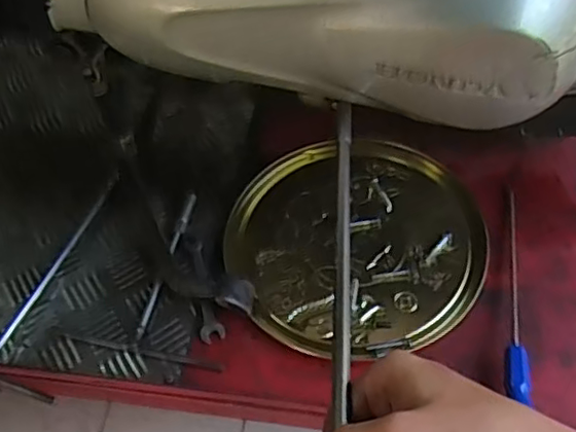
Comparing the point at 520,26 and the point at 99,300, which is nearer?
the point at 520,26

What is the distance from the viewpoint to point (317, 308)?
2.003 ft

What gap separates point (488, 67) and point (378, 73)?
72mm

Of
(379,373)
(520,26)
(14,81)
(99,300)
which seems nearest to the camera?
(379,373)

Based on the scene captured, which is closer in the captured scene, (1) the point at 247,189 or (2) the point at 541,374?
(2) the point at 541,374

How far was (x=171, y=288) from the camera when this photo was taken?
0.627 meters

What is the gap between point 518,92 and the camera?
0.413m

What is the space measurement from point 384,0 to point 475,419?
255 millimetres

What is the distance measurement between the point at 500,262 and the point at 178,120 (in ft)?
1.389

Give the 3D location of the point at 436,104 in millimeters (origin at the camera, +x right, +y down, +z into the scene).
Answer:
(102, -77, 432)

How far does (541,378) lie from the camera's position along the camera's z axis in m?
0.553

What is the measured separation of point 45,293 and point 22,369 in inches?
3.28

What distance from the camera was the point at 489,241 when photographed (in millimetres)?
635

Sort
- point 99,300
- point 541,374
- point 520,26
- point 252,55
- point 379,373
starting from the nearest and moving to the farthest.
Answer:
1. point 379,373
2. point 520,26
3. point 252,55
4. point 541,374
5. point 99,300

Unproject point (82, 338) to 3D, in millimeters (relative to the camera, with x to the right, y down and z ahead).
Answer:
(-198, 119, 621)

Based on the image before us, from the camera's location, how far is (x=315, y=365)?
58.1 cm

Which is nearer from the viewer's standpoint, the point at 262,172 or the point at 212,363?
the point at 212,363

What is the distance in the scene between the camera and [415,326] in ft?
1.947

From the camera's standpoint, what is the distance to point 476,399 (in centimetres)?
28.3

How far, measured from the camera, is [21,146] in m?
0.790

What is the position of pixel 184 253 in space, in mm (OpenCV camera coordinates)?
(-107, 39, 665)

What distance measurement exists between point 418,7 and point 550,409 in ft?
1.170

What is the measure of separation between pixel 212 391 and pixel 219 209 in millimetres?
200
